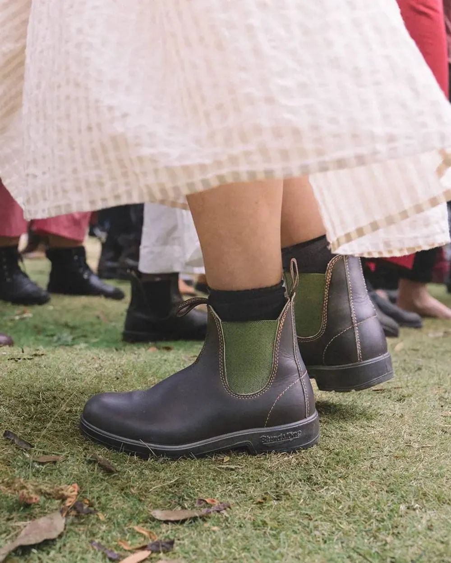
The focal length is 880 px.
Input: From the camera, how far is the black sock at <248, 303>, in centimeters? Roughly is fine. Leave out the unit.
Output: 103
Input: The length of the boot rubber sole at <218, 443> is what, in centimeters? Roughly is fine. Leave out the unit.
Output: 28
